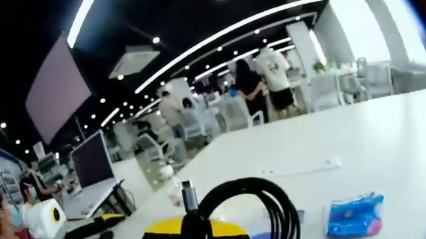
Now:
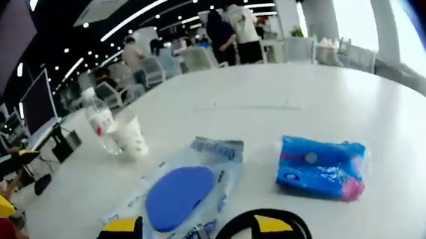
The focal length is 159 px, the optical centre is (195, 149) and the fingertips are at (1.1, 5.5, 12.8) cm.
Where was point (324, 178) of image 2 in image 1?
[356, 225]
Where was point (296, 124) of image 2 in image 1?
[338, 184]
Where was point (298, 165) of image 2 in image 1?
[340, 220]
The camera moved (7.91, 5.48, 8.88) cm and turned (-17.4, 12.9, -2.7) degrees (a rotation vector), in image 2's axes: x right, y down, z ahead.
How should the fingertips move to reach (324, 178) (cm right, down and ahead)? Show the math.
In image 1: (356, 225)
Lens distortion: too large to triangulate
Depth ≈ 14.5 cm
Right of the camera ≈ 15.8 cm
Down from the camera ≈ 3.6 cm
Offset = (right, down, depth) - fingertips = (15.8, 3.6, 14.5) - (1.1, 5.5, 12.8) = (14.7, -1.9, 1.7) cm
Between the fingers? no
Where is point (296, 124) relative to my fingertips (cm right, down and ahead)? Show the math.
In image 1: (338, 184)
Lens distortion: too large to triangulate
Depth ≈ 26.1 cm
Right of the camera ≈ 19.6 cm
Down from the camera ≈ -4.9 cm
Offset = (right, down, depth) - fingertips = (19.6, -4.9, 26.1) - (1.1, 5.5, 12.8) = (18.5, -10.4, 13.3) cm
Between the fingers? no
